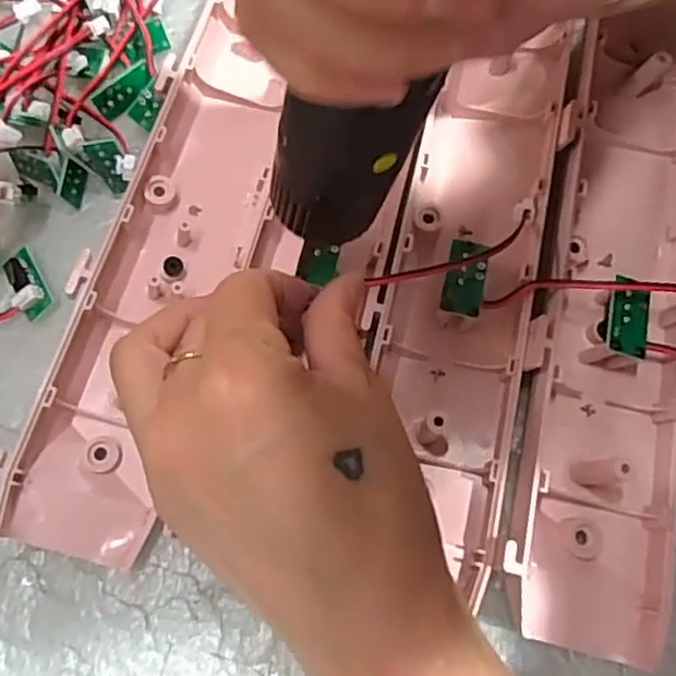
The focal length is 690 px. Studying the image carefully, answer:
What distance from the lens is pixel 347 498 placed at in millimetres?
174

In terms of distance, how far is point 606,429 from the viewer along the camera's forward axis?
0.844 feet

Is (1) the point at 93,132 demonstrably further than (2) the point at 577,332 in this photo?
Yes

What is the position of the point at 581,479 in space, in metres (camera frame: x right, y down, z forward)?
(0.085, 0.049, 0.250)

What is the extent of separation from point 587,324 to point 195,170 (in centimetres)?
17.4

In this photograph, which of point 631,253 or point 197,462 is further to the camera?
point 631,253

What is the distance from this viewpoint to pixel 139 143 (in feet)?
0.971

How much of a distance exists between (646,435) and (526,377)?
1.98 inches

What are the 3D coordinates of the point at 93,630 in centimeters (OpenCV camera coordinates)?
(-8.3, 9.9, 23.8)

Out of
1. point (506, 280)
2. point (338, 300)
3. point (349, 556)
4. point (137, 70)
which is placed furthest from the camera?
point (137, 70)

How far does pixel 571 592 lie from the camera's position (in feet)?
0.769

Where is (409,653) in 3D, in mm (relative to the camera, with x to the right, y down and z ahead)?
(17, 75, 172)

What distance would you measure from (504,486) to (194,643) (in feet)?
0.382

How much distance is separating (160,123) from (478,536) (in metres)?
0.194

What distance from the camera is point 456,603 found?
18.0cm

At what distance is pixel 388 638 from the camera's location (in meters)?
0.172

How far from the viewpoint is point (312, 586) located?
0.175 m

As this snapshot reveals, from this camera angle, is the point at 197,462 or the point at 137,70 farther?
the point at 137,70

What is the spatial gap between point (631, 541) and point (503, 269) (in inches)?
4.08

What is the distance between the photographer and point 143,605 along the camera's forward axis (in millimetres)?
241

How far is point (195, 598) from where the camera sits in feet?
0.795

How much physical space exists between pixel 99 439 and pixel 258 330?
0.344 ft

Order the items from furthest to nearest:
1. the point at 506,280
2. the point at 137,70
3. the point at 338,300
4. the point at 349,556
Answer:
1. the point at 137,70
2. the point at 506,280
3. the point at 338,300
4. the point at 349,556
